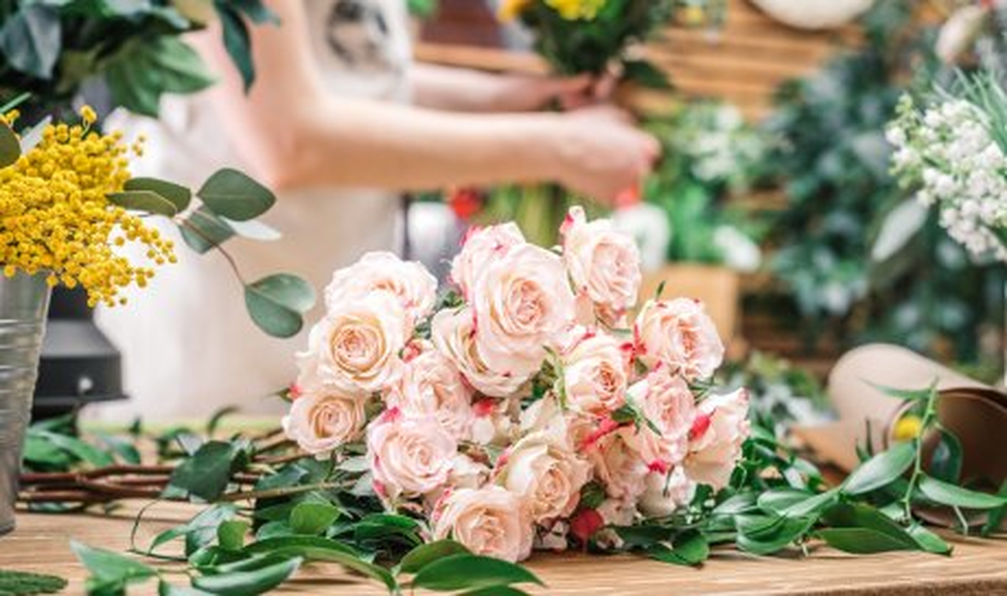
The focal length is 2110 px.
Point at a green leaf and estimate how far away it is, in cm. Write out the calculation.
Pixel: (861, 540)
Endpoints: (819, 535), (916, 548)
Size in the image = √((916 − 819)² + (548 − 535)²) = 98 px
Physical size ≈ 5.5 cm
Distance = focal length × physical size / size in the image = 2110 × 5.5 / 98 = 118.4 cm
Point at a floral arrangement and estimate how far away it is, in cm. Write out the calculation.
Pixel: (517, 393)
Endpoints: (303, 371), (745, 410)
Size in the image = √((745 − 303)² + (410 − 371)²) = 444 px
Physical size ≈ 24.7 cm
Distance = focal length × physical size / size in the image = 2110 × 24.7 / 444 = 117.4 cm
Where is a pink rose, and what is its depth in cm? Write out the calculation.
Pixel: (519, 307)
Endpoints: (502, 371), (537, 246)
Size in the image = √((537 − 502)² + (371 − 246)²) = 130 px
Physical size ≈ 7.1 cm
Distance = focal length × physical size / size in the image = 2110 × 7.1 / 130 = 115.2 cm
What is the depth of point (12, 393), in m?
1.211
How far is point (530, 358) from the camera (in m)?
1.161
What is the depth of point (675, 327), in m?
1.186
